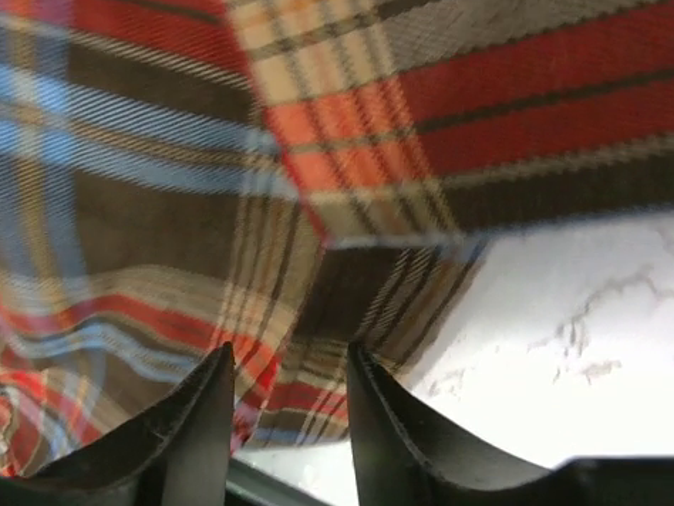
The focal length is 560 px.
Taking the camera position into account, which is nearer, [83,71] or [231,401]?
[83,71]

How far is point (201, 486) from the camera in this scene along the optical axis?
9.4 centimetres

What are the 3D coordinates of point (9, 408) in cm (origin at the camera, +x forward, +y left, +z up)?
(30.1, 18.9, -9.0)

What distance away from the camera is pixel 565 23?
0.071m

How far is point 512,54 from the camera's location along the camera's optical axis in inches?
2.94

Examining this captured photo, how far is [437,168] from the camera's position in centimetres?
9.0

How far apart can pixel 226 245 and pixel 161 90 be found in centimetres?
4.7

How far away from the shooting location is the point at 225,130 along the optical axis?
12.2 centimetres

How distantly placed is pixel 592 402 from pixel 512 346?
3.0 cm

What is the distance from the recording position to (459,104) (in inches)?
3.21

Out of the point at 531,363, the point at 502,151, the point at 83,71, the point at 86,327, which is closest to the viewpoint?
the point at 502,151

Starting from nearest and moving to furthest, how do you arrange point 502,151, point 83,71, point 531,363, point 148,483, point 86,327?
point 148,483 → point 502,151 → point 83,71 → point 531,363 → point 86,327

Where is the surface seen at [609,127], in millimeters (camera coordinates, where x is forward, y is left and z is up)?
(75, -35, 16)

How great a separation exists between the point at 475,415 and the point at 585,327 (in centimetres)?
5.6

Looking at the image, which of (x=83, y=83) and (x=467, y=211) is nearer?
(x=467, y=211)

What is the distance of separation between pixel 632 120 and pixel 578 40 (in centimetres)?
1.2

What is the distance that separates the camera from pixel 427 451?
0.080m

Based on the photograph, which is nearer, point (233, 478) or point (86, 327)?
point (86, 327)

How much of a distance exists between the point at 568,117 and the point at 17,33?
106mm

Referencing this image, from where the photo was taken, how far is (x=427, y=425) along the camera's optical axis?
0.092 m

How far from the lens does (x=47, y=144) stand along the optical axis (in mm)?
126

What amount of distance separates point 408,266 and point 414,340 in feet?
0.114

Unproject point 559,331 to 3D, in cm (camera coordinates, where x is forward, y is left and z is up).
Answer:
(14.8, -5.8, -2.1)
